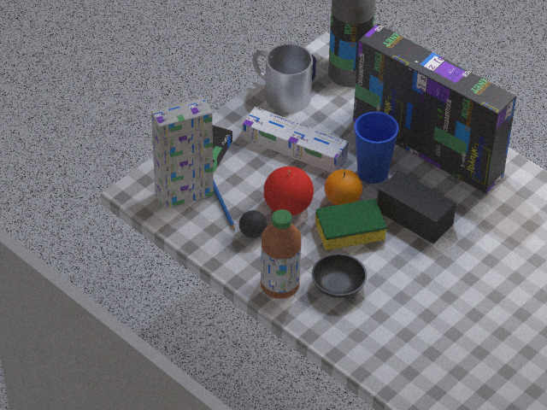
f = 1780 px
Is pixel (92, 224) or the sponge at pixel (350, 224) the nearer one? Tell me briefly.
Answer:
The sponge at pixel (350, 224) is closer to the camera.
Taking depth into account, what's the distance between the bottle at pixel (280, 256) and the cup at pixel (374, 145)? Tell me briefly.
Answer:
I'd say 0.29 metres.
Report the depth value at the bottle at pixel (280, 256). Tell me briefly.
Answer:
2.77 metres from the camera.
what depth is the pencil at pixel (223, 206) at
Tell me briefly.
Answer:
I'd estimate 2.97 metres.
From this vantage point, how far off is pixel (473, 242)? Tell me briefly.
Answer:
Maybe 2.93 metres.
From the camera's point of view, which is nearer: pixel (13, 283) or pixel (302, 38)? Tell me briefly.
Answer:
Pixel (13, 283) is nearer.
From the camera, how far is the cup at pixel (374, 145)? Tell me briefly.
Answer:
That's 2.93 metres.
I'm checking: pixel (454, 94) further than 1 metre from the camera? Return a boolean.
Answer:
true
